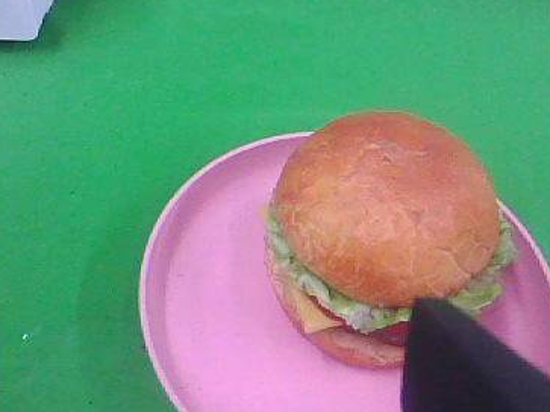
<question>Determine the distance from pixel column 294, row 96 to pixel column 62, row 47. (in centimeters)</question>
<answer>17 cm</answer>
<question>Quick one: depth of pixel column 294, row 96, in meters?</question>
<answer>0.49 m</answer>
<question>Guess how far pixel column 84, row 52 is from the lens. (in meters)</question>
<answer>0.51 m</answer>
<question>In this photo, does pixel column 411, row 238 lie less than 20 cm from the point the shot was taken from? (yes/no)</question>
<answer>no</answer>
